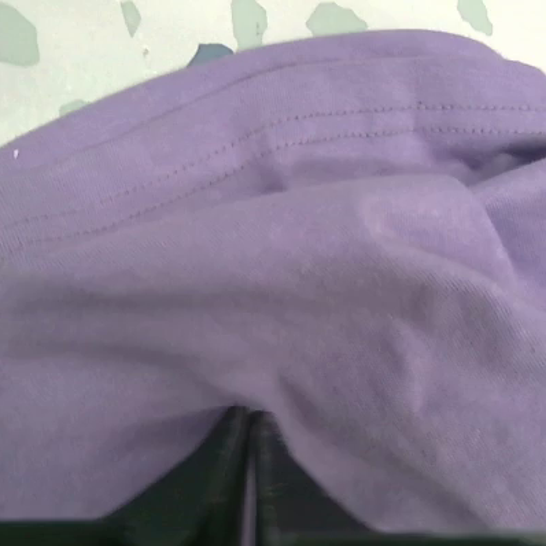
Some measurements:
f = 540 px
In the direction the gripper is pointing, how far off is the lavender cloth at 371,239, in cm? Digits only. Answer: 1.1
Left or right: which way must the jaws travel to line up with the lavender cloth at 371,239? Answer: right
